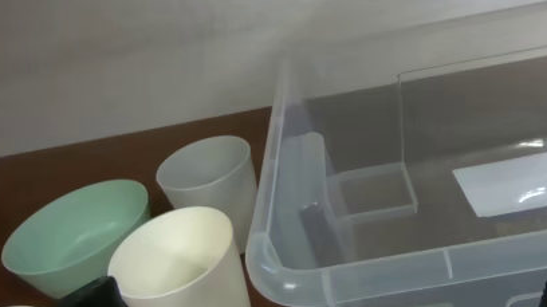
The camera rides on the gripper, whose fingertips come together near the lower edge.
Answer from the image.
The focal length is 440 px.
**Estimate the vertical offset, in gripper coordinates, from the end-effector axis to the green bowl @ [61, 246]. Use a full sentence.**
The up/down move of the end effector in its own frame that lines it up with the green bowl @ [61, 246] is 18.9 centimetres down.

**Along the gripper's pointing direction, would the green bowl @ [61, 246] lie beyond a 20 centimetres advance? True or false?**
true

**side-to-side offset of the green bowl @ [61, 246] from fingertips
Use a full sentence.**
The off-center distance of the green bowl @ [61, 246] from the gripper centerline is 25.8 centimetres left.

